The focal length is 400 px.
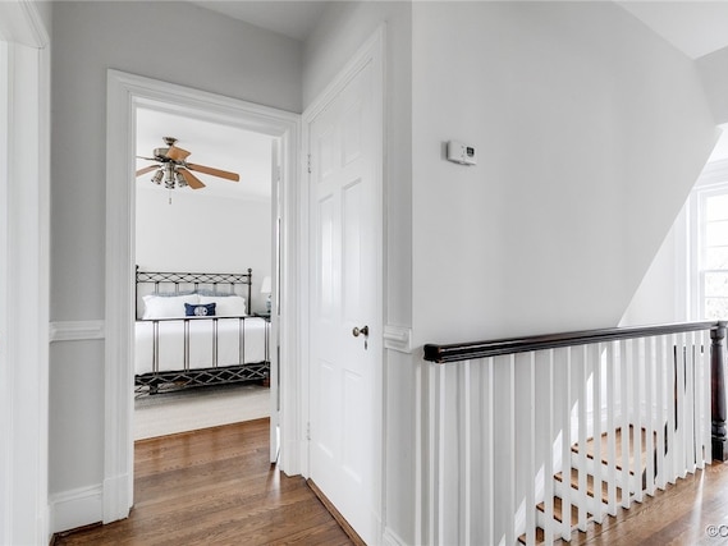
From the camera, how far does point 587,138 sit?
6.64 feet

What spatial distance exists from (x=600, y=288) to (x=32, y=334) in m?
2.62

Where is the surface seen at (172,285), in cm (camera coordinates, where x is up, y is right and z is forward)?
(-19, -284, 596)

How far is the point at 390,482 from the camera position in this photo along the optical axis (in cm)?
161

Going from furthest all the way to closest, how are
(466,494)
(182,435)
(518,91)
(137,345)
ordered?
1. (137,345)
2. (182,435)
3. (518,91)
4. (466,494)

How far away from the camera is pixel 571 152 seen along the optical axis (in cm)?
195

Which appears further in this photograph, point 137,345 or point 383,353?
point 137,345

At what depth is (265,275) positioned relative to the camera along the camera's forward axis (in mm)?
6626

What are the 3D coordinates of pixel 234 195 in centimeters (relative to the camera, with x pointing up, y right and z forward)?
(121, -200, 622)

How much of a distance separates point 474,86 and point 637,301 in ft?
11.0

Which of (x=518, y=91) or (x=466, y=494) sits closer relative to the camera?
(x=466, y=494)

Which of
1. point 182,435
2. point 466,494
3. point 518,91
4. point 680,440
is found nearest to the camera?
point 466,494

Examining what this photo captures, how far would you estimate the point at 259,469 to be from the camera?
2.45 metres

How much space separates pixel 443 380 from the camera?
4.70 feet

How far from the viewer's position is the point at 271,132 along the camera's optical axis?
2431mm

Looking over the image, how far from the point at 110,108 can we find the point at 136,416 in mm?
2627

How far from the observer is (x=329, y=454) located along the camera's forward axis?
2.12 meters

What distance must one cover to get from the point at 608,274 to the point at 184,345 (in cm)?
369

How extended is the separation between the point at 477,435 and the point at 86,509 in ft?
6.08

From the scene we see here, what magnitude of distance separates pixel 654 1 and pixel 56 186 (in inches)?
126

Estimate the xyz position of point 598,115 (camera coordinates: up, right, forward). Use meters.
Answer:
(0.84, 1.25, 2.08)

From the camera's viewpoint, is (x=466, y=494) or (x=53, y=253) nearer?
(x=466, y=494)

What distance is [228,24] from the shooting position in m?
2.28
